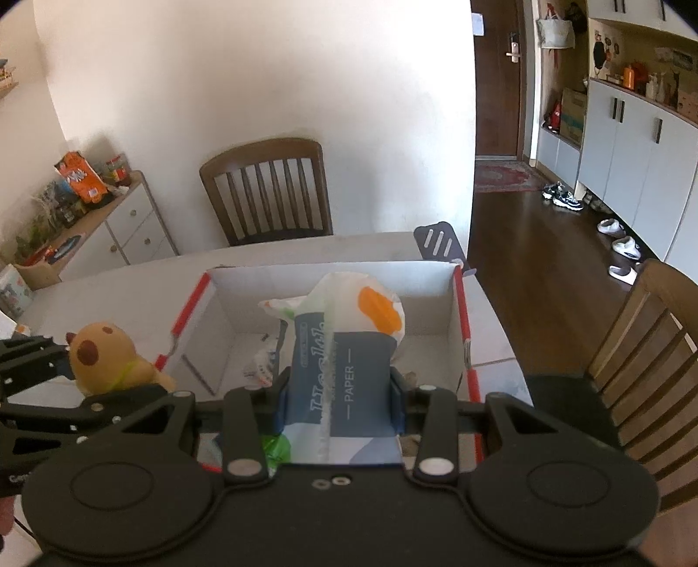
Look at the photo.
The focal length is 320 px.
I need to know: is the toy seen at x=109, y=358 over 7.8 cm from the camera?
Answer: yes
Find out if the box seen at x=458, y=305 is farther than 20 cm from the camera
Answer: yes
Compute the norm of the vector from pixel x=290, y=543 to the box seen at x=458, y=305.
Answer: about 25.8 cm
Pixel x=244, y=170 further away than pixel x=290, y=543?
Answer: yes
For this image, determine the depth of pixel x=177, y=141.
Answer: about 97.6 cm
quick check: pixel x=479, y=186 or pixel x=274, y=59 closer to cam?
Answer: pixel x=274, y=59
